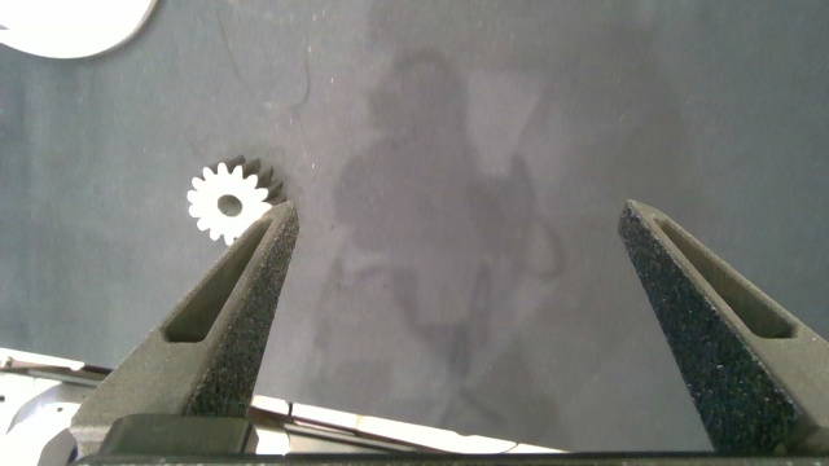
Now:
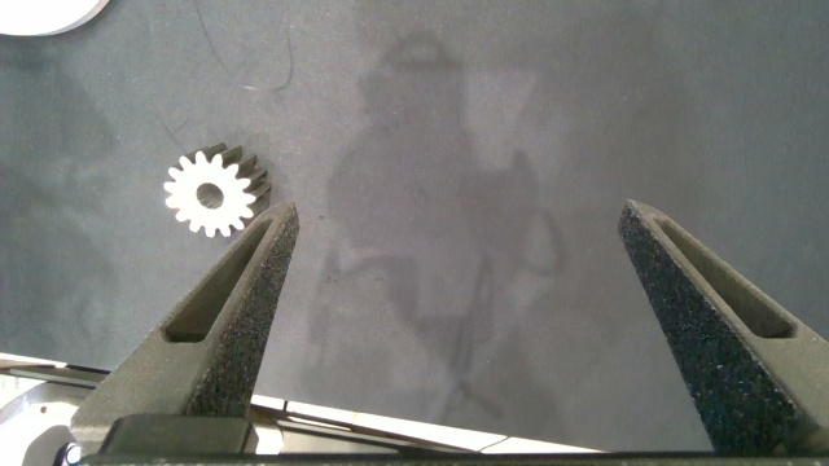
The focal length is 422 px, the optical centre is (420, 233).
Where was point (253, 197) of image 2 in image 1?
[269, 206]
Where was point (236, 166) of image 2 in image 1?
[255, 177]
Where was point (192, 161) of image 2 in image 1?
[214, 171]
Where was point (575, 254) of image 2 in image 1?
[575, 264]
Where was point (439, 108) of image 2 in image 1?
[446, 125]
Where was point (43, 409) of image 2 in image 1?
[59, 410]
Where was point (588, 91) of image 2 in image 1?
[586, 110]
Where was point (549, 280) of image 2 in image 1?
[550, 289]
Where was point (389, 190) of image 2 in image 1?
[397, 202]
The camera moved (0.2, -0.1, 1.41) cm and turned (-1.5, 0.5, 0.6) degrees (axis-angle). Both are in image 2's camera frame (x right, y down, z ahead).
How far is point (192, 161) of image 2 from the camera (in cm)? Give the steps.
In image 1: (214, 171)
Lens distortion: small
With the camera's turn undone = (214, 171) rotated by (1.5, -0.5, -0.6) degrees = (208, 162)
Parallax in x = 208 − 192 = 16 px
Pixels from centre = 208 − 420 = -212 px
Depth = (focal length × move right − pixels from centre × move ahead) / parallax = (422 × 0.2 − (-212) × 1.41) / 16 = (84.4 − (-298.92)) / 16 = 383.32 / 16 = 24.0 cm
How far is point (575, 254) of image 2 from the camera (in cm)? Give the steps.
In image 1: (575, 264)
Lens distortion: small
With the camera's turn undone = (575, 264) rotated by (1.5, -0.5, -0.6) degrees = (571, 251)
Parallax in x = 571 − 575 = -4 px, too small to triangulate
Depth by eye ≈ 28.8 cm
